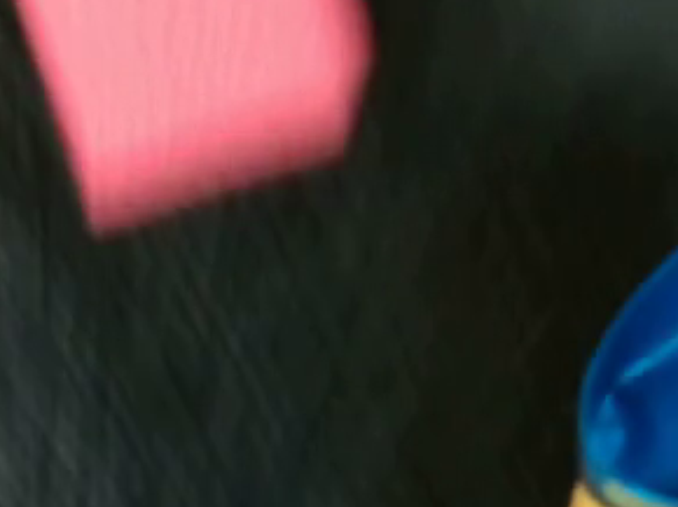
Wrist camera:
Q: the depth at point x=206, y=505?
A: 23.2 centimeters
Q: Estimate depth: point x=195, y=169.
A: 22.7 centimeters
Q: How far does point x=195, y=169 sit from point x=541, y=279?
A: 6.0 centimeters
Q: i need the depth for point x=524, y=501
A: 24.1 centimeters
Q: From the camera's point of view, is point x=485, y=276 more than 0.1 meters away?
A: yes
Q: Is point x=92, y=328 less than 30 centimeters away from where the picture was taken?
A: yes
